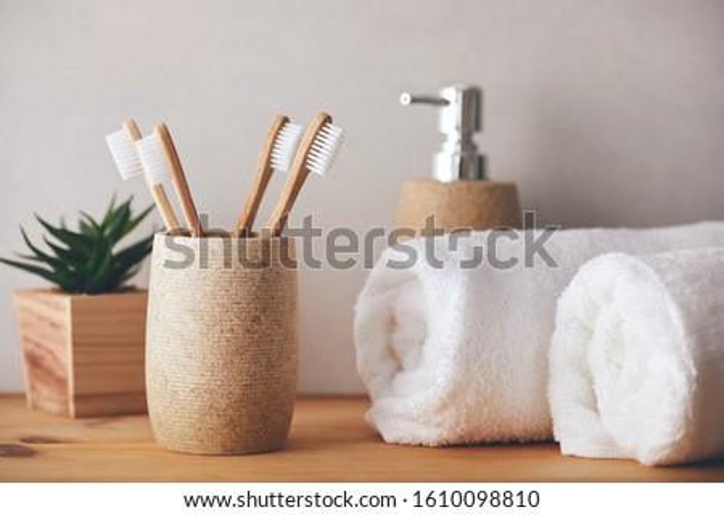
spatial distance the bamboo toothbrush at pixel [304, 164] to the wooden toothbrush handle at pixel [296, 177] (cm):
0.8
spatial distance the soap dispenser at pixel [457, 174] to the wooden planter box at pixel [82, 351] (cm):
24.0
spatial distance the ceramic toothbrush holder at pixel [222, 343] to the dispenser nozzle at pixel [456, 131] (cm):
22.2
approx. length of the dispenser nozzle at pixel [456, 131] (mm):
56
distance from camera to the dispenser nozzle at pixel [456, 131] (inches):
37.5
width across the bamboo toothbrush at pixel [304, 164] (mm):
16
